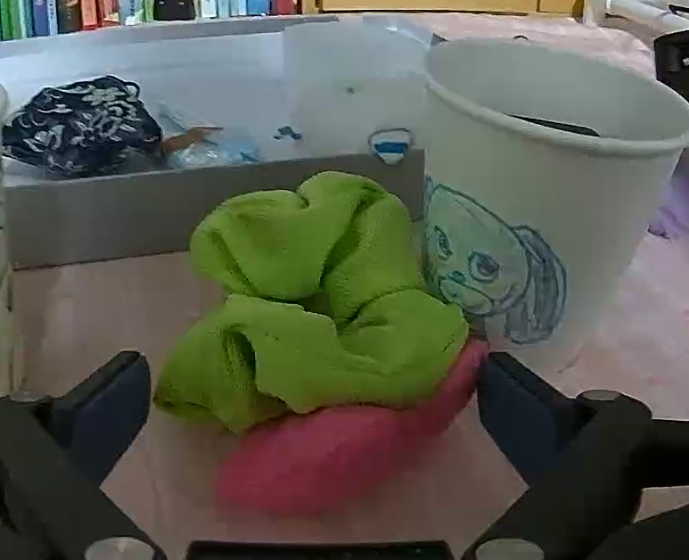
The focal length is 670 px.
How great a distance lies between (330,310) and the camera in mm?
163

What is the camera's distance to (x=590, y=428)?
0.297 feet

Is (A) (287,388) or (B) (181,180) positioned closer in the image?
(A) (287,388)

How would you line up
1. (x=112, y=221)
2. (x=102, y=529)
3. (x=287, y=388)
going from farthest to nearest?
1. (x=112, y=221)
2. (x=287, y=388)
3. (x=102, y=529)

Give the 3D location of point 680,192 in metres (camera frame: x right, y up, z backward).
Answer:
(0.158, 0.037, -0.282)

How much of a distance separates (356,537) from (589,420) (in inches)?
3.04

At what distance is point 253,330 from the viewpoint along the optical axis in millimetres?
139

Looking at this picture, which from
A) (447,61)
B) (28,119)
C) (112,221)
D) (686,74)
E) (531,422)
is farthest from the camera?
(28,119)

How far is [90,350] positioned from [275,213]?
0.082 metres

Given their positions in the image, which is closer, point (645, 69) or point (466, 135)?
point (466, 135)

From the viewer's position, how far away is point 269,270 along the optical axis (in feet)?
0.530

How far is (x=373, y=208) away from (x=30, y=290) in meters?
0.132

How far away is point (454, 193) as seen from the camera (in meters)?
0.163

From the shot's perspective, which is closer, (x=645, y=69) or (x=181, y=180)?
(x=181, y=180)

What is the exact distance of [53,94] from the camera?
0.925ft

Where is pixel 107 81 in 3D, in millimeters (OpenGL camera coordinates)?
(-117, 96, -303)

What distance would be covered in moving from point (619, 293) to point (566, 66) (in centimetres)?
9.7

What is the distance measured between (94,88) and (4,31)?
33.4cm

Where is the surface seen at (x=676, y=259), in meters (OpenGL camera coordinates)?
(0.145, 0.006, -0.266)

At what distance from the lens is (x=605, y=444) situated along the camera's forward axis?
85 millimetres

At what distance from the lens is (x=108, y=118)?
0.888 ft

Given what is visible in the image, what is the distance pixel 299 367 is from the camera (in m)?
0.139

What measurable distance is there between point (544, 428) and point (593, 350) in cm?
11.7
